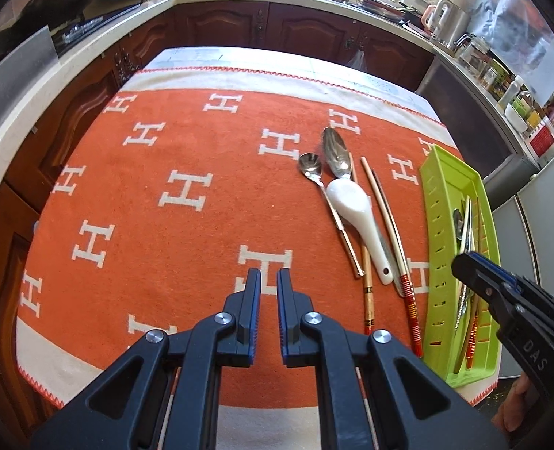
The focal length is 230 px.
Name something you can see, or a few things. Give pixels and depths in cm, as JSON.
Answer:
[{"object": "lime-green utensil tray", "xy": [440, 203], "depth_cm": 21.7}, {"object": "small metal spoon", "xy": [310, 165], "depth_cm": 23.7}, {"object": "white ceramic spoon", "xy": [352, 207], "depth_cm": 20.9}, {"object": "orange H-patterned cloth", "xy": [148, 203], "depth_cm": 19.8}, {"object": "large metal spoon", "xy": [336, 152], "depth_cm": 23.8}]

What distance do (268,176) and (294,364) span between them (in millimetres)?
191

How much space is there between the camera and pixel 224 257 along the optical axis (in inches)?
7.48

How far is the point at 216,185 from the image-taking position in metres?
0.218

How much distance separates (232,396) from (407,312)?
0.183m

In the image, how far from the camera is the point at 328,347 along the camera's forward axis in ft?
0.217

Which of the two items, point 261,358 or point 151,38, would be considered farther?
point 151,38

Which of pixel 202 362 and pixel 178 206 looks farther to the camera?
pixel 178 206

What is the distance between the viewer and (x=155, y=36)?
44.5 centimetres

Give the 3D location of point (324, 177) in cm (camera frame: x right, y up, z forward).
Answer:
(5.3, 5.2, 24.2)

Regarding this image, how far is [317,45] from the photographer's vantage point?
0.683 m

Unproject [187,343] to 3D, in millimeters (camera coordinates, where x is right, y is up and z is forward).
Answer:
(-31, -42, 67)

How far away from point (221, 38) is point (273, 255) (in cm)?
89.4

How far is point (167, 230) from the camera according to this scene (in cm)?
19.1

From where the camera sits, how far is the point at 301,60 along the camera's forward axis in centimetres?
37.9

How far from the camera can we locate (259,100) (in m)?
0.286

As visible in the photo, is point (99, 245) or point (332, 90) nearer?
point (99, 245)

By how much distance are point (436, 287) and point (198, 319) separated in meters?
0.236
